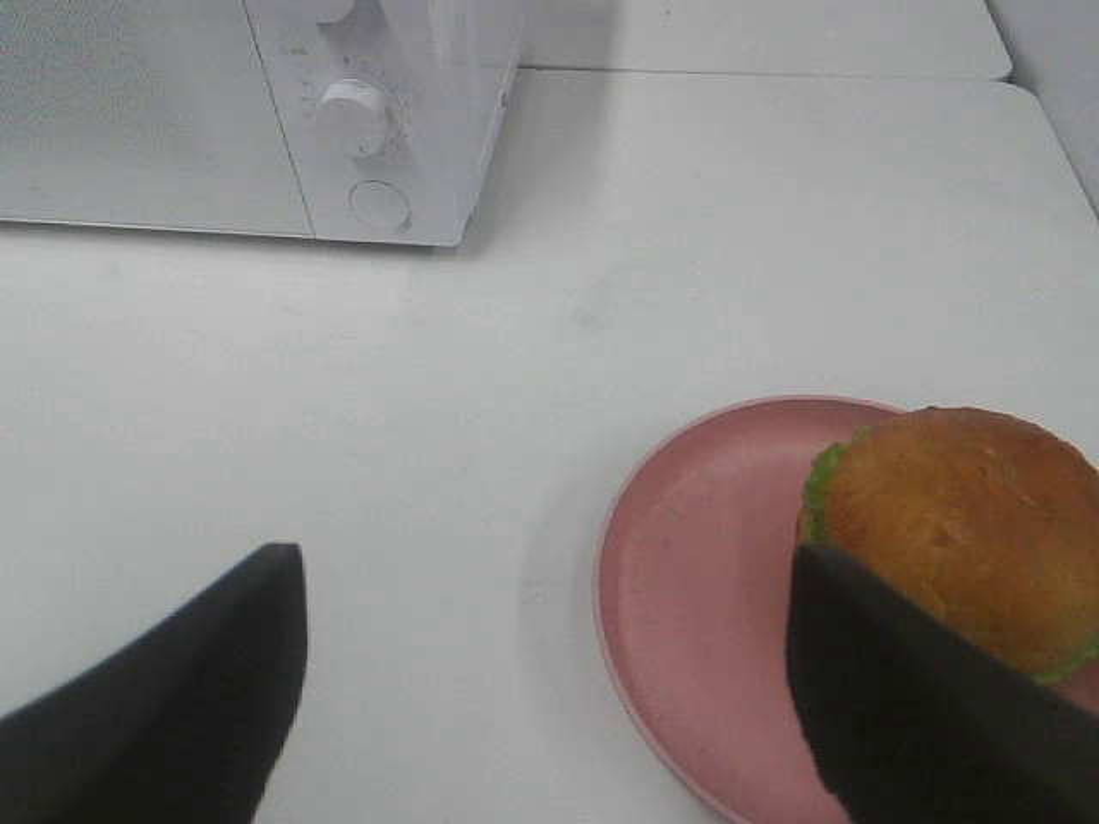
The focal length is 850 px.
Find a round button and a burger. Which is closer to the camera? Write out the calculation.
Round button: at (380, 205), depth ≈ 51.2 cm
Burger: at (967, 507), depth ≈ 27.0 cm
Comparison: 27.0 < 51.2
Closer: burger
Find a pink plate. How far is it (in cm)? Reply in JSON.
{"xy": [692, 570], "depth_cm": 38.0}
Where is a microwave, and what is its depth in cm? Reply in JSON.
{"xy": [292, 119], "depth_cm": 47.4}
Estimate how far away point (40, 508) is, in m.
0.42
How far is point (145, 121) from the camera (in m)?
0.49
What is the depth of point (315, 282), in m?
0.53
